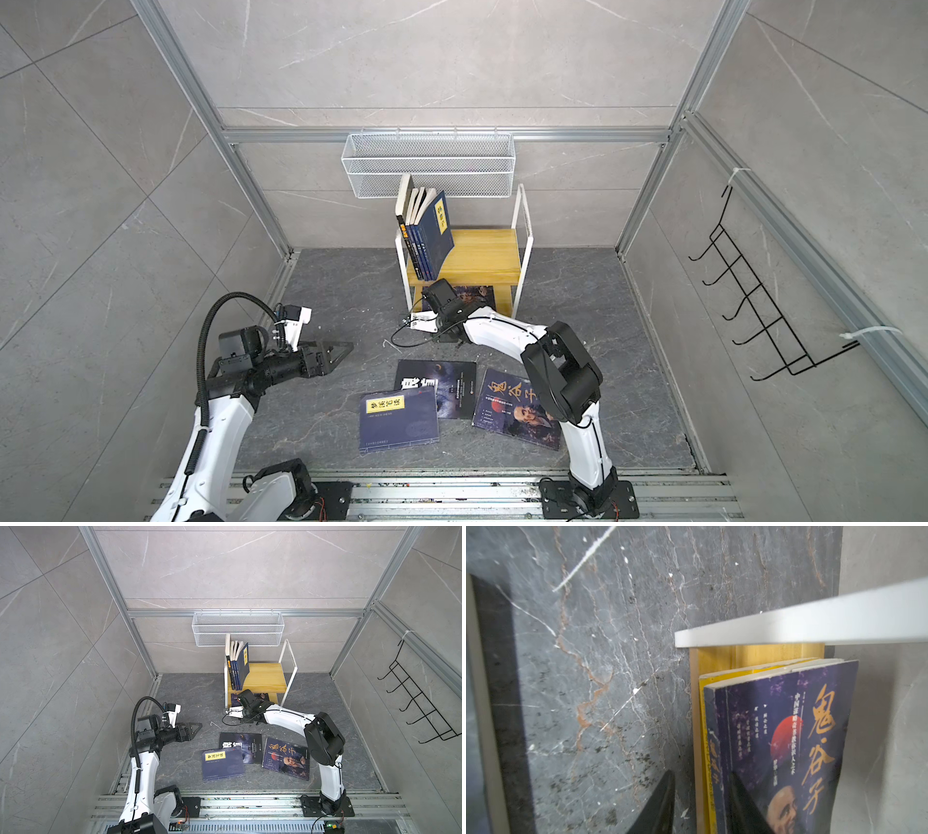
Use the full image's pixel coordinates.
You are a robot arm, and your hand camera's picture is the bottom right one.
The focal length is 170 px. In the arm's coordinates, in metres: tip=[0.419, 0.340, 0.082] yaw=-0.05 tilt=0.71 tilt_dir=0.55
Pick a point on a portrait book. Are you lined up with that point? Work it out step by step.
Portrait book: at (799, 740)
Where the gripper would land if it went straight down: (660, 736)
Offset right in the image ≈ 0.077 m
Offset up in the image ≈ 0.007 m (measured parallel to the ground, though from here the point appears below the landing spot)
Image right, in the arm's axes = (cos(yaw), sin(yaw)) = (cos(-0.05), sin(-0.05)) = (0.999, -0.050)
Image up, in the arm's axes = (-sin(yaw), cos(yaw)) = (0.050, 0.999)
Move = offset right × image right + offset up × image up = 0.077 × (0.999, -0.050) + 0.007 × (0.050, 0.999) = (0.077, 0.003) m
Goal = tip + move = (0.419, 0.340) + (0.077, 0.003) = (0.496, 0.343) m
Length of the move = √(0.077² + 0.003²) = 0.077 m
Lined up (within 0.02 m)? 0.077 ≥ 0.02, so no
